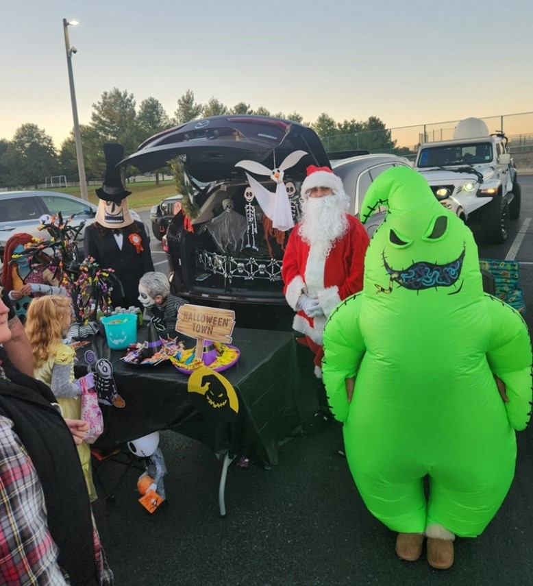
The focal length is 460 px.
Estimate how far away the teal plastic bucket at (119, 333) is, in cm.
263.9
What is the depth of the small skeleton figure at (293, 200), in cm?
384.0
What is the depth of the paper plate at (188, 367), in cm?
237.7
